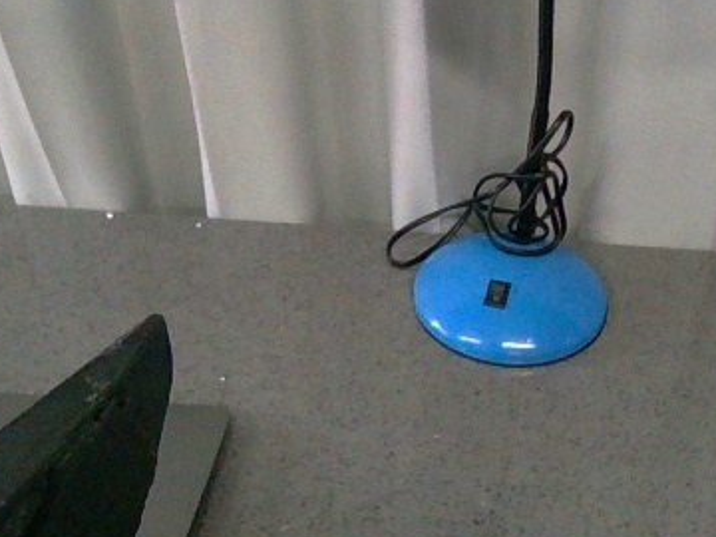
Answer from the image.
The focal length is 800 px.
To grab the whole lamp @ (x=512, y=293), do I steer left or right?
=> Relative to the end effector, the whole lamp @ (x=512, y=293) falls on the right.
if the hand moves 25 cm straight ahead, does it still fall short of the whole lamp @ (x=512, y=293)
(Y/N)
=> Y
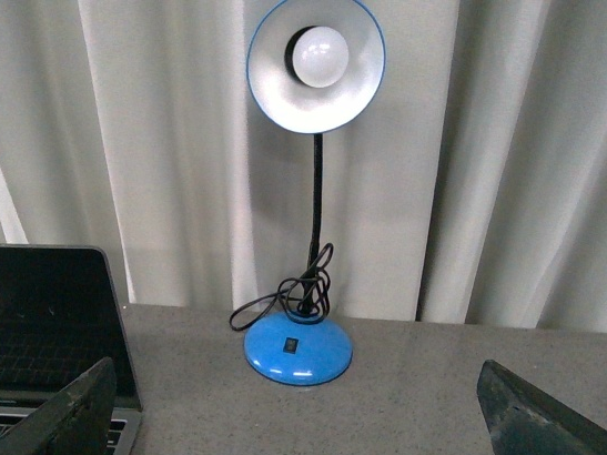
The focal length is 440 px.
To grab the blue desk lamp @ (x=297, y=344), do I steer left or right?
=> Relative to the end effector, the blue desk lamp @ (x=297, y=344) falls on the right.
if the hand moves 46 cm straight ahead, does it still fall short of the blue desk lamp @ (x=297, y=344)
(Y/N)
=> N
